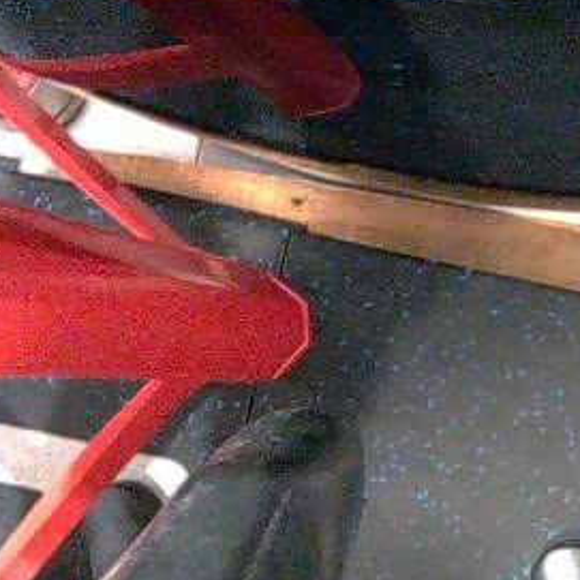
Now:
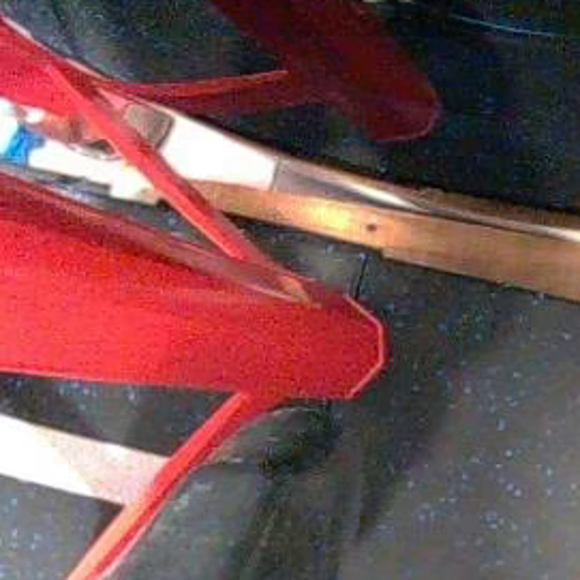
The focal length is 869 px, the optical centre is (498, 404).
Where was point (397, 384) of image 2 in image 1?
[323, 364]
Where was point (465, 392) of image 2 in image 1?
[394, 371]
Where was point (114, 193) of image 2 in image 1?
[24, 168]
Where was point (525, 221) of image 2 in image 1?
[453, 195]
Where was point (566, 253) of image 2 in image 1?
[496, 227]
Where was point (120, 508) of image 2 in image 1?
[40, 494]
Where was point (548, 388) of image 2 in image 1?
[478, 365]
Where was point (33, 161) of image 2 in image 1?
out of view
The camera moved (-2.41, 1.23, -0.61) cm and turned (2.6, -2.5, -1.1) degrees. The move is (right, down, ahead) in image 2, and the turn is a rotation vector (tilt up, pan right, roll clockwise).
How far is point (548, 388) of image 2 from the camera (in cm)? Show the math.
Same point in image 1: (478, 365)
Lens distortion: small
Corrected for the turn = (478, 365) rotated by (-2.6, 2.5, 1.1) degrees = (516, 404)
Shift in x = 516 - 548 = -32 px
Pixels from centre = 516 - 498 = 18 px
Depth = (focal length × move right - pixels from centre × move ahead) / shift = (869 × (-2.41) - 18 × (-0.61)) / (-32) = (-2094.29 - (-10.98)) / (-32) = -2083.31 / (-32) = 65.1 cm
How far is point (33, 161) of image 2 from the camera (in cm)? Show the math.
Same point in image 1: out of view, so can't triangulate
Estimated depth ≈ 75.4 cm
